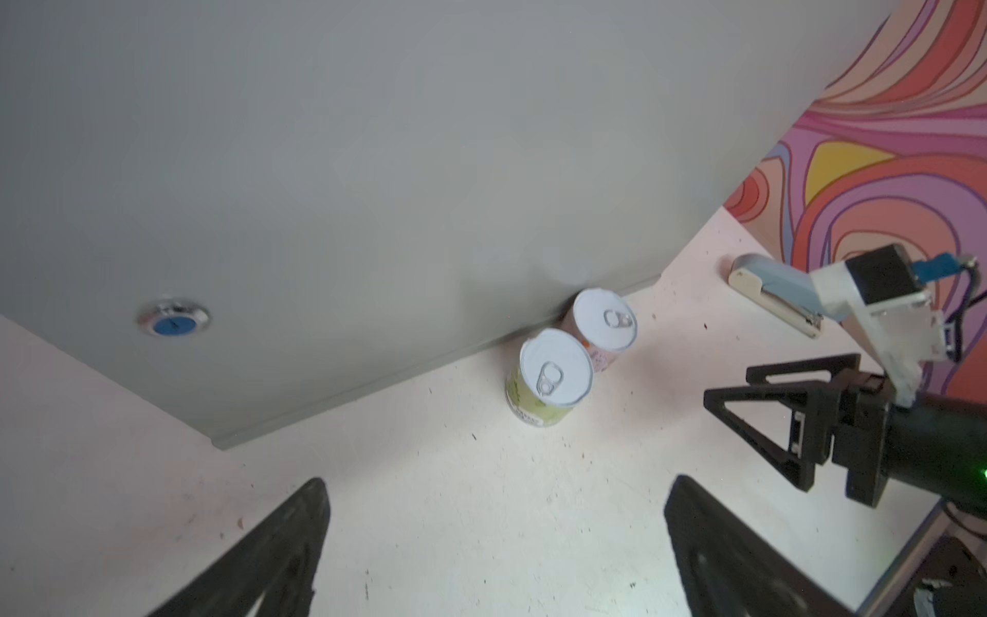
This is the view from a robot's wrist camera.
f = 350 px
> What is the projected distance from the fingertips to the white-lidded can at x=550, y=382 along the approach direction? Give it in mm. Leave out the unit.
196
> Would a 510 mm advance of the TCP along its approach vector fall short of the pink-labelled can at x=601, y=322?
Nope.
> Should you shift left or right to be lined up with the pink-labelled can at x=601, y=322?
right
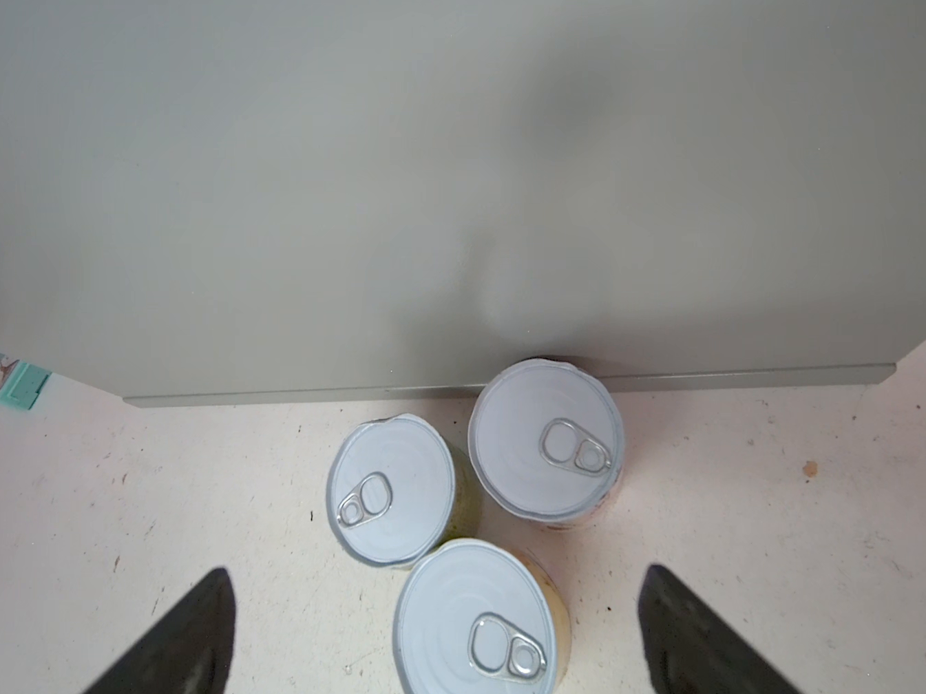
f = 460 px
> What is the projected distance from the fingertips to the frontmost can at x=480, y=629 along the approach direction? Give it in mm. Leave out the unit.
65
> Should you shift left or right to be lined up with the frontmost can at x=480, y=629?
right
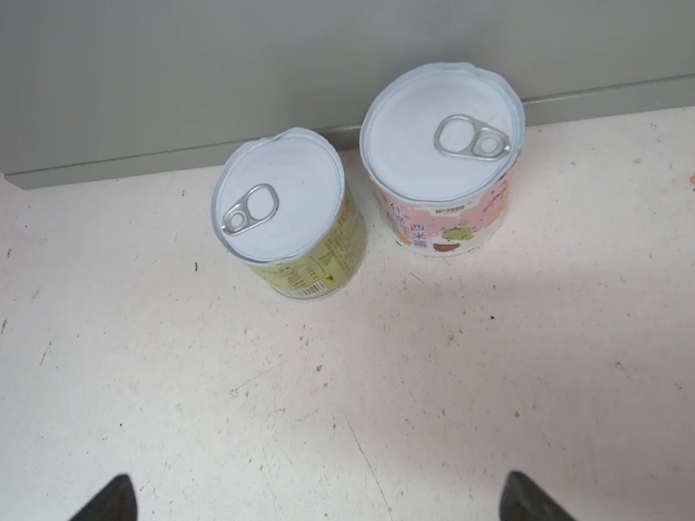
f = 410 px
> What is the projected distance from the fingertips to the frontmost can at x=288, y=221 along the approach direction? Give it in mm. Leave out the unit.
132
> Should you shift left or right to be lined up with the pink can at x=443, y=129?
right
